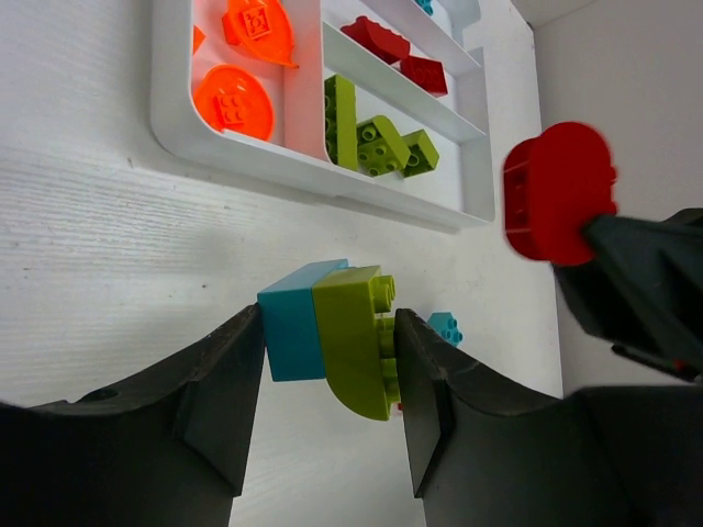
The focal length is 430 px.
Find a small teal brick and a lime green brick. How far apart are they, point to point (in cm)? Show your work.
Small teal brick: pixel (443, 323), depth ≈ 39.3 cm
Lime green brick: pixel (385, 153), depth ≈ 32.3 cm
Offset across the image ≈ 14.9 cm
Depth offset = 39.3 − 32.3 = 7.0 cm
Distance = √(offset across the image² + depth offset²) = √(14.9² + 7.0²) = 16.5 cm
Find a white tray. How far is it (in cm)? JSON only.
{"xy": [453, 197], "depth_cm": 46.2}
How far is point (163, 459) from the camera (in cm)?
6.4
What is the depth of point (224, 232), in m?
0.249
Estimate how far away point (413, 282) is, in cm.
39.2
